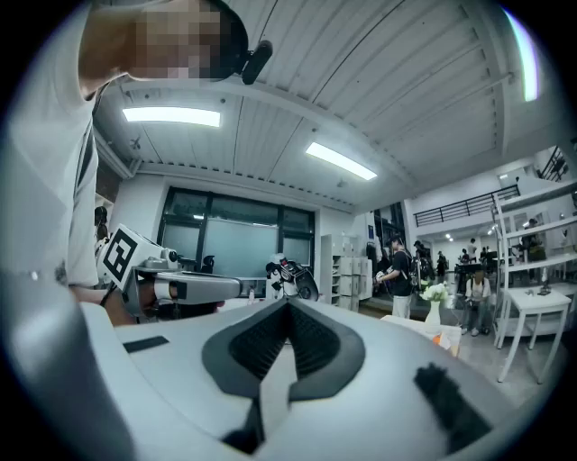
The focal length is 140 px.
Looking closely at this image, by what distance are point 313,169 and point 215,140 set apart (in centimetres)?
171.4

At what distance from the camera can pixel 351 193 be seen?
3167mm

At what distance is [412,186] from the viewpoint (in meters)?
2.218

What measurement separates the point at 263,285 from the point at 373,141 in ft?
10.870

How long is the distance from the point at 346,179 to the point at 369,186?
0.655 meters

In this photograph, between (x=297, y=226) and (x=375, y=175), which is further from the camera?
(x=297, y=226)

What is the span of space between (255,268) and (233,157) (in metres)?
2.215

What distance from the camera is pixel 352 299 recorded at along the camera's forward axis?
263.2 cm

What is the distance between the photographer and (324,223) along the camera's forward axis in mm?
3352

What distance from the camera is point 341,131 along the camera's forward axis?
1.358 metres

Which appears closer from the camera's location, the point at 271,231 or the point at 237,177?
the point at 237,177

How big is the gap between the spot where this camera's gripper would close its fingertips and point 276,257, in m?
2.462

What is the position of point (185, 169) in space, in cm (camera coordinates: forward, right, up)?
(213.0, -205.5, 121.4)

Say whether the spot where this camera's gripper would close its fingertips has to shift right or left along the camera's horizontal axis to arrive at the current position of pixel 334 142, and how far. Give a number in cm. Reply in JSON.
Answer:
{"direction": "right", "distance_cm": 63.9}

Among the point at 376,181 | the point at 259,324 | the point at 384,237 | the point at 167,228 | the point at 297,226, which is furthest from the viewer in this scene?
the point at 384,237

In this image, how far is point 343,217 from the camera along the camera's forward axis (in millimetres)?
3674

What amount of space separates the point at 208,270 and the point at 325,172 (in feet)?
8.723

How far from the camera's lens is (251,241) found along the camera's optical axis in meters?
2.884

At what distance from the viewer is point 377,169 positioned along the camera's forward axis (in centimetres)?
218.3

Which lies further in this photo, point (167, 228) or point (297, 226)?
point (297, 226)

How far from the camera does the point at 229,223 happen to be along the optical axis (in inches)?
108.60

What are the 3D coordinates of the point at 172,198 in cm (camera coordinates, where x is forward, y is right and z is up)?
(230.8, -249.8, 70.4)

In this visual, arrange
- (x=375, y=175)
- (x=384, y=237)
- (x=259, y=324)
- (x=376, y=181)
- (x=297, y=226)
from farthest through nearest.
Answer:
(x=384, y=237) > (x=297, y=226) > (x=376, y=181) > (x=375, y=175) > (x=259, y=324)

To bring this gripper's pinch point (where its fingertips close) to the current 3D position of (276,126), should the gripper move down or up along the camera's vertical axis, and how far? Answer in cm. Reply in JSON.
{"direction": "up", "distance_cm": 141.9}

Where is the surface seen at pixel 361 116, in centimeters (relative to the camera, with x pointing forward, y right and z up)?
(124.7, 87.3, 140.8)

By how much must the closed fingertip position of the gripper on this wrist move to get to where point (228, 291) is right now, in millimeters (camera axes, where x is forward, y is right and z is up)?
(39, -66, -18)

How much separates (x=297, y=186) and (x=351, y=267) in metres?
2.155
